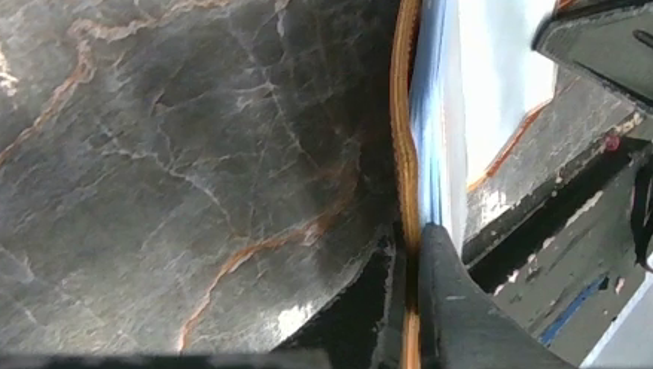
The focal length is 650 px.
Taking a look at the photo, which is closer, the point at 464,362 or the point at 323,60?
the point at 464,362

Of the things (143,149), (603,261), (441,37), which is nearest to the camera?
(143,149)

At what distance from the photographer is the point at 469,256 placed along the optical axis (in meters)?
0.27

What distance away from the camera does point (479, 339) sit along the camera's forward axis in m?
0.08

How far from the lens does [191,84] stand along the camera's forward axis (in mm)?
146

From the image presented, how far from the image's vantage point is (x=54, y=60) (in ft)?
0.41

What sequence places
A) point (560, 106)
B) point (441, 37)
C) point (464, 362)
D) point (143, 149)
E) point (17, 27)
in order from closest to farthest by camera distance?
point (464, 362) → point (17, 27) → point (143, 149) → point (441, 37) → point (560, 106)

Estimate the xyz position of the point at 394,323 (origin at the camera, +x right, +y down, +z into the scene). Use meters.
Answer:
(0.010, 0.019, 0.090)

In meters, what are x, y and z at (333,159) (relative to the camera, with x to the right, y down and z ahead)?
(0.003, -0.007, 0.184)

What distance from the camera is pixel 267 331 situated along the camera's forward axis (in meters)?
0.18

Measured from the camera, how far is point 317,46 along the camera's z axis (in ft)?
0.55

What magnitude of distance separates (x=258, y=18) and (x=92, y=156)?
1.90 inches

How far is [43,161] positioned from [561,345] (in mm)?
304

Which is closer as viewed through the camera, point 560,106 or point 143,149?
point 143,149

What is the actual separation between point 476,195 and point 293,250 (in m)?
0.10

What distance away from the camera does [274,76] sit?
0.529 ft

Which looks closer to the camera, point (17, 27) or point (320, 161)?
point (17, 27)

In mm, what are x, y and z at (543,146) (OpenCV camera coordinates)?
(97, -17, 277)

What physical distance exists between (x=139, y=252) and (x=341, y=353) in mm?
81

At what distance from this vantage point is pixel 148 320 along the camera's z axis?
0.16 metres

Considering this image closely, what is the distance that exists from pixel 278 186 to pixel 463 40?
0.235 feet

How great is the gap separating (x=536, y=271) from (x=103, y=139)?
0.753ft

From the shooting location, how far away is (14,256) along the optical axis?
5.14 inches
